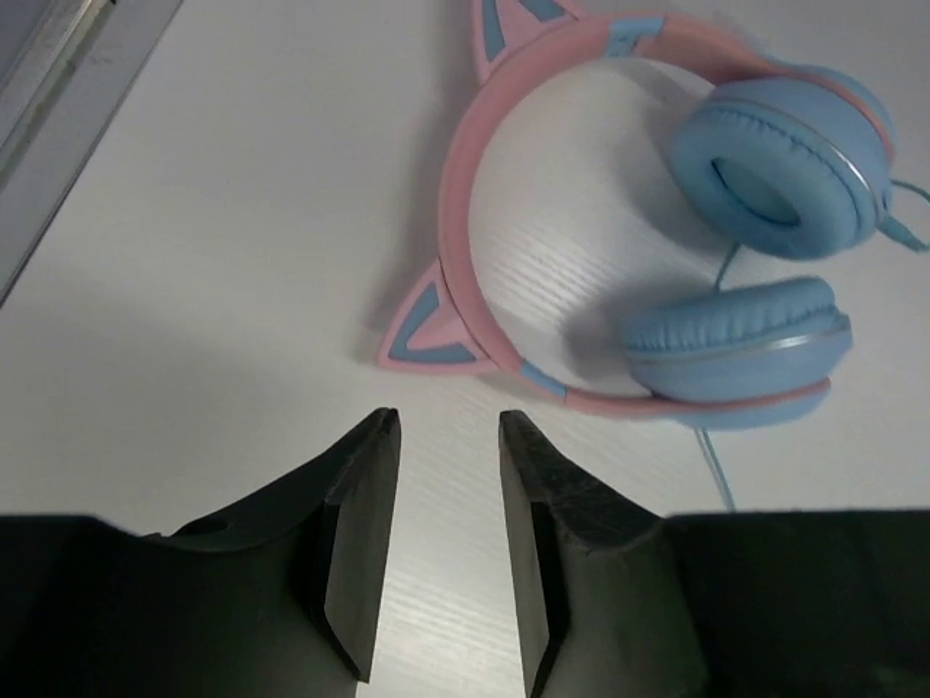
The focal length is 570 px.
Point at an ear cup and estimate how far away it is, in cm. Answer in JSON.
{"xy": [766, 341], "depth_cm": 20.5}
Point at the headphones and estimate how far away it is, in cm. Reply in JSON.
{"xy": [782, 159], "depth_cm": 20.8}
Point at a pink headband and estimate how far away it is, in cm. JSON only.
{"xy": [443, 330], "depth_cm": 24.0}
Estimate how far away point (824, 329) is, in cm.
21.0
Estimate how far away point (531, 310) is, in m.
0.270
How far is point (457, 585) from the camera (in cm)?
27.5
